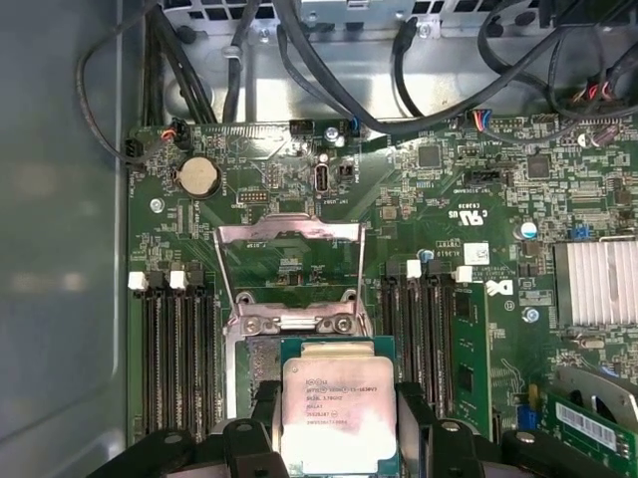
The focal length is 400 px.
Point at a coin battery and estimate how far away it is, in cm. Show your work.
Position in the image: (198, 176)
Endpoints: (184, 161), (214, 192)
Size in pixels = √((214 − 184)² + (192 − 161)²) = 43 px
Physical size ≈ 2.3 cm
Depth = focal length × physical size ÷ size in pixels = 400 × 2.3 ÷ 43 = 21.4 cm
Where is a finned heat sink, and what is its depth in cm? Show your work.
Position in the image: (598, 281)
Endpoints: (595, 243), (598, 325)
Size in pixels = √((598 − 595)² + (325 − 243)²) = 82 px
Physical size ≈ 4.1 cm
Depth = focal length × physical size ÷ size in pixels = 400 × 4.1 ÷ 82 = 20.0 cm
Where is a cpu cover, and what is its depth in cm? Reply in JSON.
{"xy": [289, 232], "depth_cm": 21.0}
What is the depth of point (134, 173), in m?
0.214
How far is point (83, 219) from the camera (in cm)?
17.7
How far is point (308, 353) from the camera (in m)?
0.154
